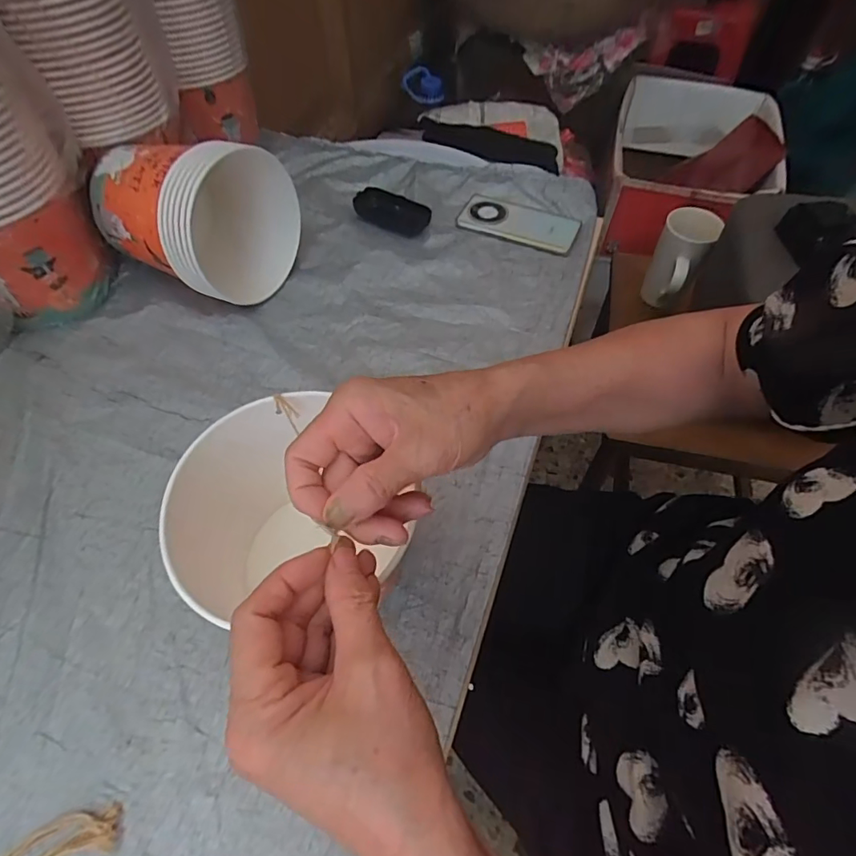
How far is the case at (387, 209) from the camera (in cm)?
68.5
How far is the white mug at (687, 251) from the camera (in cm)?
79.6
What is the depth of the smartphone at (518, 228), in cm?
68.9
